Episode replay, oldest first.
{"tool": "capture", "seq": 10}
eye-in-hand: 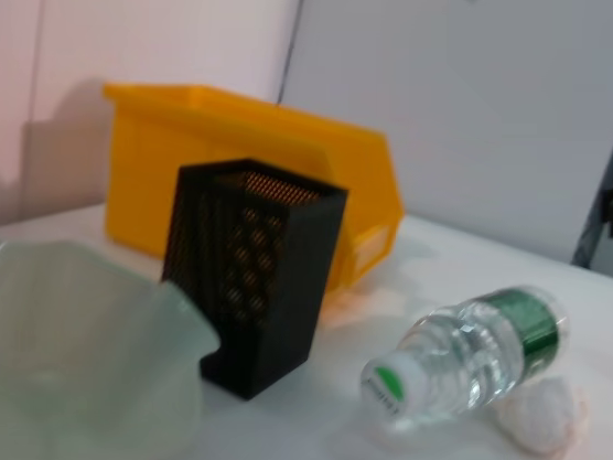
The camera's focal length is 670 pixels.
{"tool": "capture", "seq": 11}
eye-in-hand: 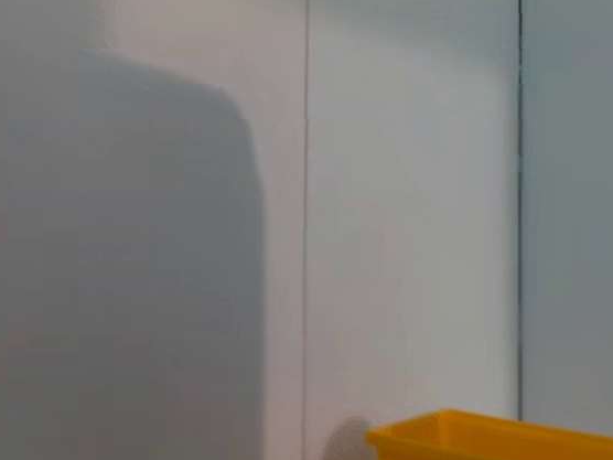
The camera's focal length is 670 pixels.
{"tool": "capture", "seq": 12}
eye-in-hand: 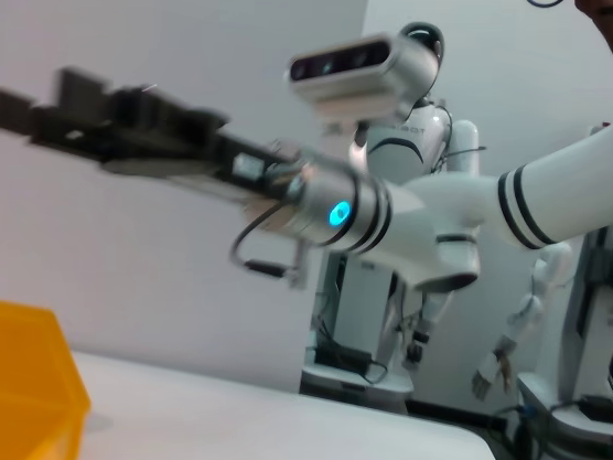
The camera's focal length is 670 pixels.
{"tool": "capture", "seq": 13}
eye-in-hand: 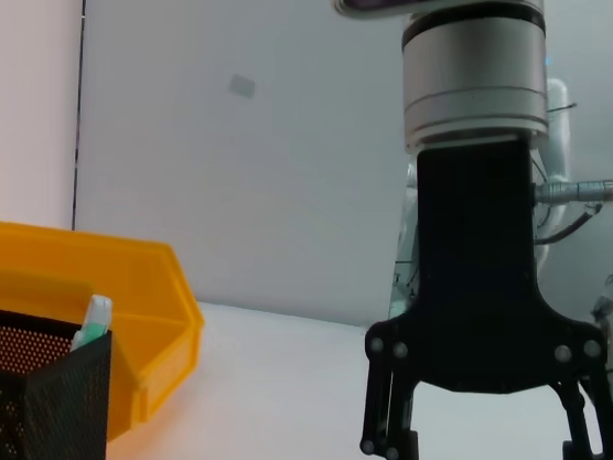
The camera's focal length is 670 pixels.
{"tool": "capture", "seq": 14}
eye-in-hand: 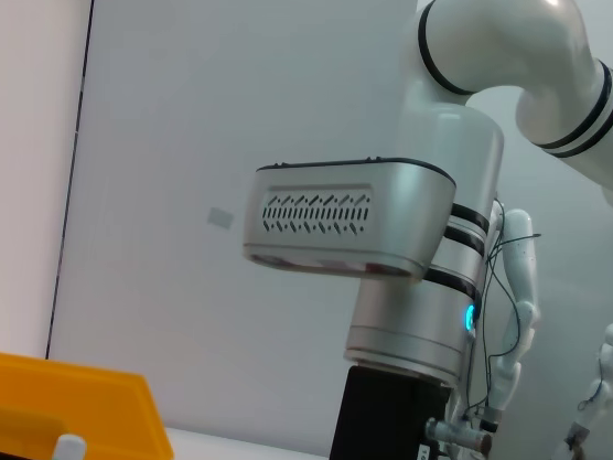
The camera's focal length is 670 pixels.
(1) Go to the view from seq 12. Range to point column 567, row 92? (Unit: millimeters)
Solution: 2648 millimeters.
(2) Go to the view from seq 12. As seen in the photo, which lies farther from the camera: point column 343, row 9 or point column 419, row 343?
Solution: Point column 419, row 343.
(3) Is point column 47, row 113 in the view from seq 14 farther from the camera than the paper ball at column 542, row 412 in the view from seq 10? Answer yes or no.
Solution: Yes.
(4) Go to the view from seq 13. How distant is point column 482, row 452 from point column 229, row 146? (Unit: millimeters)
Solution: 452 millimeters.
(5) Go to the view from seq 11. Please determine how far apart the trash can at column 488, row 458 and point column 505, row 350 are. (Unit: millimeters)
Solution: 405 millimeters.
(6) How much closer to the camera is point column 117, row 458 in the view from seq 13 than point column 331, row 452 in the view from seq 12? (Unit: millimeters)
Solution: 158 millimeters.
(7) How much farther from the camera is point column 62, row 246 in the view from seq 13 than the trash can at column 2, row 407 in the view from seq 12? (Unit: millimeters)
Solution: 93 millimeters.
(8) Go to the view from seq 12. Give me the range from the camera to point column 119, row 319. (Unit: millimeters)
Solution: 730 millimeters.
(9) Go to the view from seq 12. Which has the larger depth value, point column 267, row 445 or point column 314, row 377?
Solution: Point column 314, row 377.
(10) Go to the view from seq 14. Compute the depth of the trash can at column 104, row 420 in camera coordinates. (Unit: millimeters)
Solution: 535 millimeters.
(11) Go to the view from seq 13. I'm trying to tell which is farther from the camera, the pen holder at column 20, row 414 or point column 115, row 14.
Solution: Point column 115, row 14.
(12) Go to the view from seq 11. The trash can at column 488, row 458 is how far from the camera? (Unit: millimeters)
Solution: 489 millimeters.
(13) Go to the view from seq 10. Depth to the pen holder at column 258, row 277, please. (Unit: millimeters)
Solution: 342 millimeters.
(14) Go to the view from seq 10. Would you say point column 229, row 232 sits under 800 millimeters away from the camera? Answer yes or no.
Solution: Yes.
